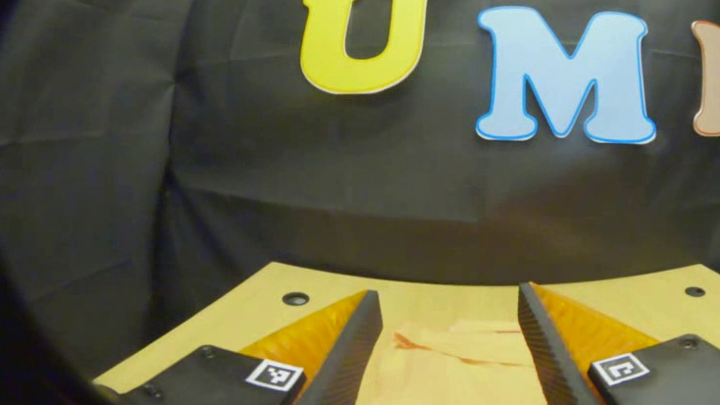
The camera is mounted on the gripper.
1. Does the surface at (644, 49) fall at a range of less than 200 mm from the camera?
No
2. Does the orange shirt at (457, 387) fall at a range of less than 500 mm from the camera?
Yes
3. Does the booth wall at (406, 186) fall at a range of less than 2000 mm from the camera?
Yes
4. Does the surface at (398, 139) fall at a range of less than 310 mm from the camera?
No
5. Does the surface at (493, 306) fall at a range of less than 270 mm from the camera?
No
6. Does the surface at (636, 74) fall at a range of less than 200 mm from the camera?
No
